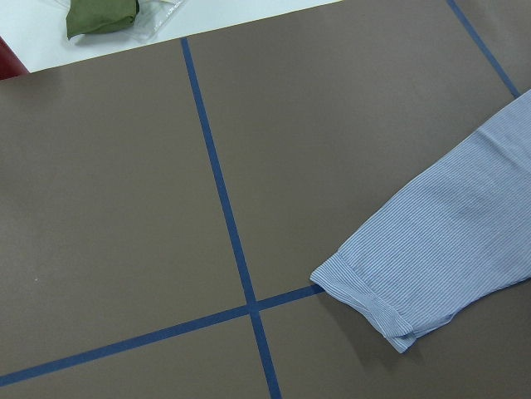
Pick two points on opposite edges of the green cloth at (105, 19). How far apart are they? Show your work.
Physical size ≈ 11.2 cm
Endpoints: (66, 19), (133, 19)
Size in the image = 133 − 66 = 67 px
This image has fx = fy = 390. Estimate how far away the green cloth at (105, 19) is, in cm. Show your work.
Distance from the camera = focal length × physical size ÷ size in the image = 390 × 11.2 ÷ 67 = 65.2 cm
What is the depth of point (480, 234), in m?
0.43
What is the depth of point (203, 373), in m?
0.38
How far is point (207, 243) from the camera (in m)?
0.43
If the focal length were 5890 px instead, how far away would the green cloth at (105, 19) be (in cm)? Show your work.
Distance from the camera = focal length × physical size ÷ size in the image = 5890 × 11.2 ÷ 67 = 984.6 cm
